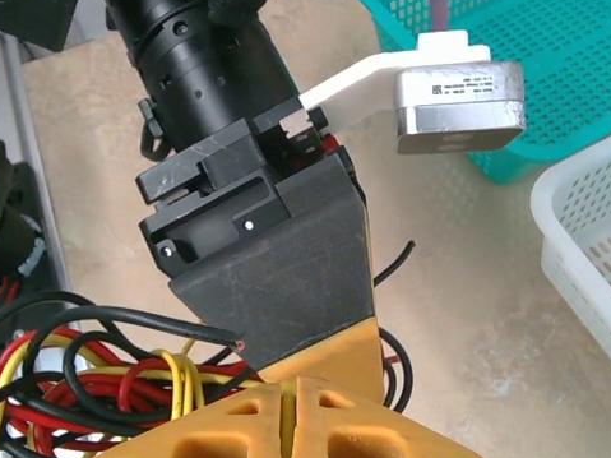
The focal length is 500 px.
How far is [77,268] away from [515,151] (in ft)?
1.276

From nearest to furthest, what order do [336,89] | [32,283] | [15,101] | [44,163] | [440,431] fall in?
[336,89], [440,431], [32,283], [44,163], [15,101]

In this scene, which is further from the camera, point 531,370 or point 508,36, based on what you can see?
point 508,36

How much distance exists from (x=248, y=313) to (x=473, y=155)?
1.267 ft

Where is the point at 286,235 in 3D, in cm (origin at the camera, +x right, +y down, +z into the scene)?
(-0.5, 0.2, 13.8)

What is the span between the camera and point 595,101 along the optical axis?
0.517 metres

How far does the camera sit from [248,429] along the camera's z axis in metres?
0.073

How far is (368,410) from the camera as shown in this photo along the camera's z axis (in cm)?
7.9

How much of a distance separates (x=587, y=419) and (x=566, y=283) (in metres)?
0.103

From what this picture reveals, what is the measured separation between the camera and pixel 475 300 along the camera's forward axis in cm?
43.3

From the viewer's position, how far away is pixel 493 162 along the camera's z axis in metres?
0.442

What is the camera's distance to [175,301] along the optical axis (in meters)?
0.442

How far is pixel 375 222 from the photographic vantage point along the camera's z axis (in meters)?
0.469

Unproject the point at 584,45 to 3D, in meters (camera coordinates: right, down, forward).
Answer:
(0.303, -0.199, 0.551)

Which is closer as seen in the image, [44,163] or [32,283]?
[32,283]

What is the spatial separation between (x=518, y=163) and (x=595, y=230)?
3.75 inches

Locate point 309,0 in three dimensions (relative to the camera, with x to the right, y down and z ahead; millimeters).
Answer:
(4, -278, 608)

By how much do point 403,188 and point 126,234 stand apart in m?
0.268

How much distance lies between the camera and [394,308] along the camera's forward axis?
0.432 m

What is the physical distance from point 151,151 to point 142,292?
0.897 feet

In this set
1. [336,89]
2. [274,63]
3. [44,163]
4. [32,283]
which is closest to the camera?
[336,89]

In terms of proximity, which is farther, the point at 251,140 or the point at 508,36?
the point at 508,36

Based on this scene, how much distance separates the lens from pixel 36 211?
0.485 meters
